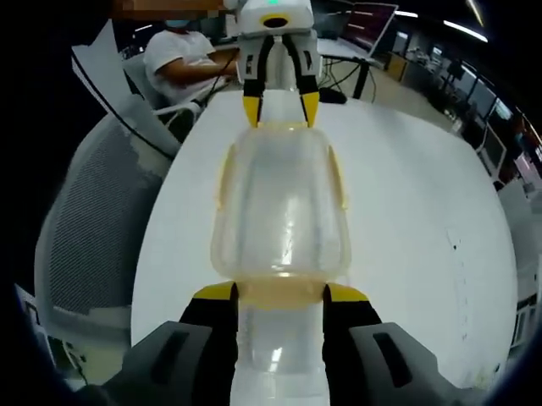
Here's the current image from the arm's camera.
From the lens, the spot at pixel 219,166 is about 30.5 cm away.
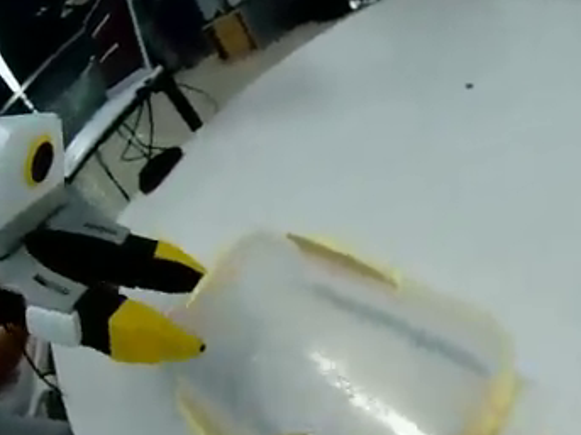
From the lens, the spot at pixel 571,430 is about 11.1 cm away.
